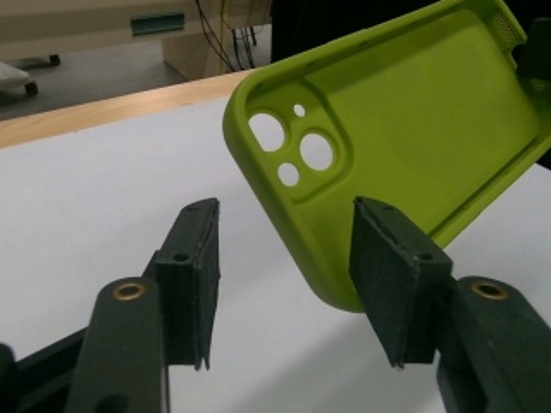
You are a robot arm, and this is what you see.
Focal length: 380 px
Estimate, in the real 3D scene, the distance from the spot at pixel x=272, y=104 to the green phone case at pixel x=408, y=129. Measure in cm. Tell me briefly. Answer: Estimated: 5.5 centimetres.
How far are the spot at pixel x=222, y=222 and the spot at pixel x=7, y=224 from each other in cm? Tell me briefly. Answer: I'd say 16.5 centimetres.
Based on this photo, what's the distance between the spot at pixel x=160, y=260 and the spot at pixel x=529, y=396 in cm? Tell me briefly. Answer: Straight line: 6.2 centimetres.
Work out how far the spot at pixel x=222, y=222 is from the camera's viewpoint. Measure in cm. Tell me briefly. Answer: That's 30.2 centimetres.
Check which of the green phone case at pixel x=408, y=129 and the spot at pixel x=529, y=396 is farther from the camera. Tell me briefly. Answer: It would be the green phone case at pixel x=408, y=129.
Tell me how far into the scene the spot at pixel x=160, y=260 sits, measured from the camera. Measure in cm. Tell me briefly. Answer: 7.5 centimetres, roughly.
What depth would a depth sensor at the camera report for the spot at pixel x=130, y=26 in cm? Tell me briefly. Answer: Roughly 131.3 centimetres from the viewpoint.
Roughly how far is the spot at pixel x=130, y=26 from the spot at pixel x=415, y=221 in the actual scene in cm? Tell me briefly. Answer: Around 146.9 centimetres.
